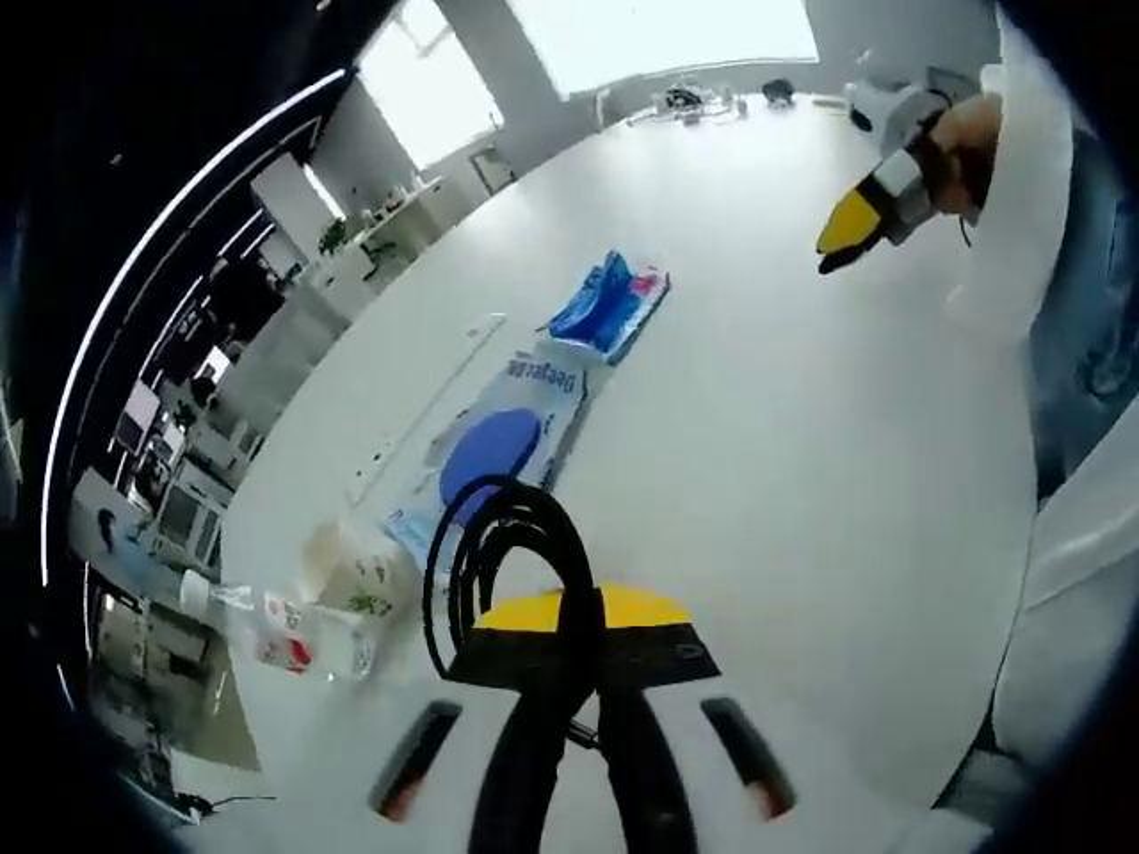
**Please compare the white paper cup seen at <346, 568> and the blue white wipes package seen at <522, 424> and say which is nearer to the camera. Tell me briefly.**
The nearer one is the white paper cup.

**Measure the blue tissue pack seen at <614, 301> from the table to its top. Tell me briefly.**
I'd say 31 millimeters.

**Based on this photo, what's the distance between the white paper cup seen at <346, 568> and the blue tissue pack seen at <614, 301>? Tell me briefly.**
That's roughly 339 millimeters.

